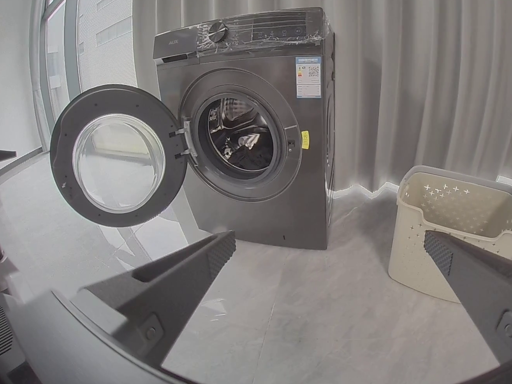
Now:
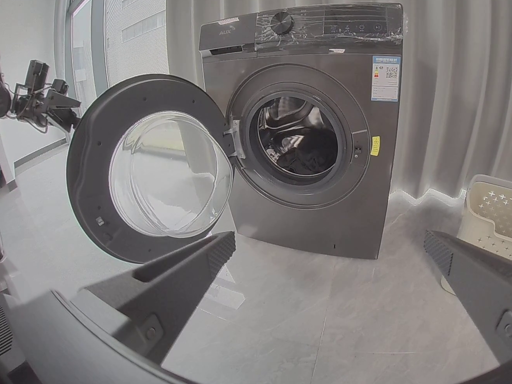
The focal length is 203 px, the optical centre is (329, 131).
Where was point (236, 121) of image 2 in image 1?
[187, 122]
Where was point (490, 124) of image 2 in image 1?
[440, 117]
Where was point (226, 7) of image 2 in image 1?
[186, 14]
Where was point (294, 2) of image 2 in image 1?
[243, 9]
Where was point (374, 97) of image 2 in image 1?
[299, 94]
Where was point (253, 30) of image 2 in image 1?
[196, 40]
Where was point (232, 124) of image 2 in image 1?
[184, 124]
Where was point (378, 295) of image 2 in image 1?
[325, 283]
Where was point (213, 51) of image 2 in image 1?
[164, 59]
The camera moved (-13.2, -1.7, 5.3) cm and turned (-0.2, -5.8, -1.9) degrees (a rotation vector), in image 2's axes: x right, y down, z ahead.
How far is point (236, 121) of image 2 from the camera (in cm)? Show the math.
In image 1: (187, 122)
Lens distortion: too large to triangulate
Depth ≈ 60.0 cm
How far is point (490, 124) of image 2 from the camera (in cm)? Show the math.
In image 1: (440, 117)
Lens distortion: too large to triangulate
Depth ≈ 84.9 cm
